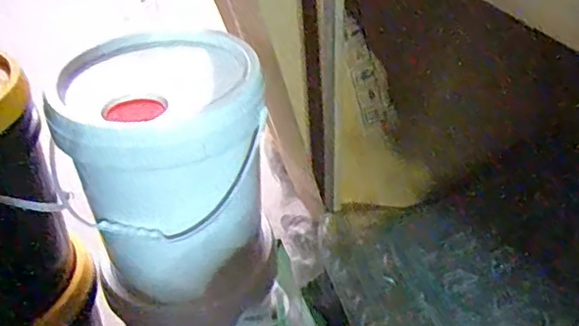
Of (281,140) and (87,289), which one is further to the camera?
(281,140)

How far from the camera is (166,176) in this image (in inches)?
32.39

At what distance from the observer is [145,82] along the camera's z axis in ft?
3.342

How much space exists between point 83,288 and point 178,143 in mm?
411

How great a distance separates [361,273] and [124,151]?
0.376m

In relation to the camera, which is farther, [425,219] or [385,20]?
[425,219]

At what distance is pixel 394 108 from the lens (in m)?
0.974

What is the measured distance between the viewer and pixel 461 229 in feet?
3.081

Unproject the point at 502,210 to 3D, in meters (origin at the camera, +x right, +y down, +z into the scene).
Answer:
(0.329, 0.073, 0.931)

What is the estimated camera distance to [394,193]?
1085mm

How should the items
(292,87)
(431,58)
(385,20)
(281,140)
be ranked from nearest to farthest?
(385,20)
(431,58)
(281,140)
(292,87)

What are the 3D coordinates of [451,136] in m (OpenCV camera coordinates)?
(0.274, -0.044, 1.020)

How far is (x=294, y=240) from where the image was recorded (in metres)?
1.144

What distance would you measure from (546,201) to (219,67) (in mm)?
561

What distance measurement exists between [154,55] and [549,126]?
634 mm

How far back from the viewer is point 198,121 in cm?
82.7

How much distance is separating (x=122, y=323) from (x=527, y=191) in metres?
0.733

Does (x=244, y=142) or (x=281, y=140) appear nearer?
(x=244, y=142)

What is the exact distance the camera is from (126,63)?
3.202 ft

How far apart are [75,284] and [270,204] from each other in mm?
440

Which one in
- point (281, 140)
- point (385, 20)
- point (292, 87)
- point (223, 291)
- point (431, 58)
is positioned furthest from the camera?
point (292, 87)

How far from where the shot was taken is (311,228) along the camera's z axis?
1.093 metres

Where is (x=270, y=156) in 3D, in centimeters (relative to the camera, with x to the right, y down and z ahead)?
(-4.0, -1.3, 125.6)
